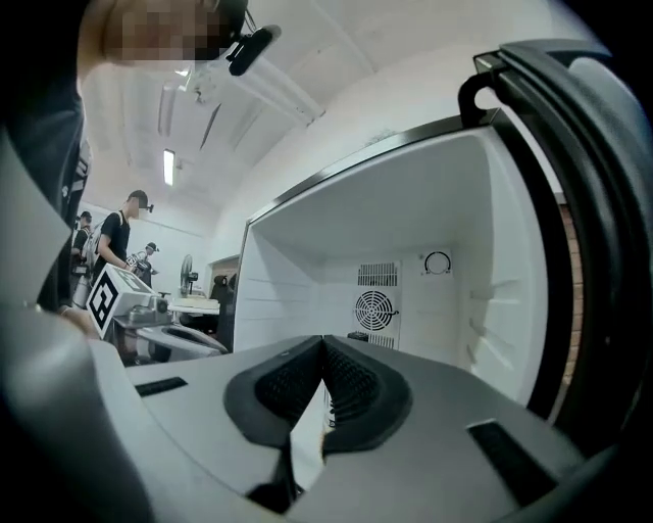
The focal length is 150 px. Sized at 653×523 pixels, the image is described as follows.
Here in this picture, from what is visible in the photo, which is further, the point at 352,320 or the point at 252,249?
the point at 352,320

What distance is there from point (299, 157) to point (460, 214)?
1625mm

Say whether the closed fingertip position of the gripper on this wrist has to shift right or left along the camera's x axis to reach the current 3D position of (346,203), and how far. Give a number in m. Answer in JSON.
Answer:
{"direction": "right", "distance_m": 0.032}

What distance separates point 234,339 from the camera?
257mm

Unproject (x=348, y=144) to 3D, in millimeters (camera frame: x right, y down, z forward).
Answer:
(158, -822, 966)

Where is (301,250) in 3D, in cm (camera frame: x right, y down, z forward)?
(-6.4, -1.8, 38.7)

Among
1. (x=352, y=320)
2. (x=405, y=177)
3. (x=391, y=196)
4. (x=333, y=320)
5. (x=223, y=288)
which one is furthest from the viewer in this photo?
(x=223, y=288)

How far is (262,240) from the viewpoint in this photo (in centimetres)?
32.2

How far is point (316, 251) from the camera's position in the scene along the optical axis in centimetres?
38.4

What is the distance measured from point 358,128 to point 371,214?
1180mm

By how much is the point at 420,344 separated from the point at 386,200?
258mm

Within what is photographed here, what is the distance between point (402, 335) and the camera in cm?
26.2

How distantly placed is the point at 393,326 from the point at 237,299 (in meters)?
0.313

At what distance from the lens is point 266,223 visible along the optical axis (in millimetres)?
269

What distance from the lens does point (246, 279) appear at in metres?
0.291

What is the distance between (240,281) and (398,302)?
1.036 feet

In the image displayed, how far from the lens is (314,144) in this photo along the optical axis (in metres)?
1.260

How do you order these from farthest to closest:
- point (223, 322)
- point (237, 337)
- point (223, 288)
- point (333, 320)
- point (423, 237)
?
point (223, 288), point (223, 322), point (333, 320), point (237, 337), point (423, 237)

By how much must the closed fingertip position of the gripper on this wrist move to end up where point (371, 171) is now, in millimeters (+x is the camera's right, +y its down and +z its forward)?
(50, -135, 25)

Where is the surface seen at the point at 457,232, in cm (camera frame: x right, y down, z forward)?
(19.5, -3.8, 18.7)

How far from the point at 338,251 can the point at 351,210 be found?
0.173m

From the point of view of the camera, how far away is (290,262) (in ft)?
1.219

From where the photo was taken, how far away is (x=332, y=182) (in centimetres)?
15.7

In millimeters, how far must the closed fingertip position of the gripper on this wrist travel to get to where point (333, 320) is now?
289

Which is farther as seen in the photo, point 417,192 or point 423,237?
point 423,237

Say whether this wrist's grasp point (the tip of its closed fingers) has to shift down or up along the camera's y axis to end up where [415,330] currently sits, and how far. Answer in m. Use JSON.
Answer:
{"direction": "down", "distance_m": 0.082}

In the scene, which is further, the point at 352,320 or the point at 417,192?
the point at 352,320
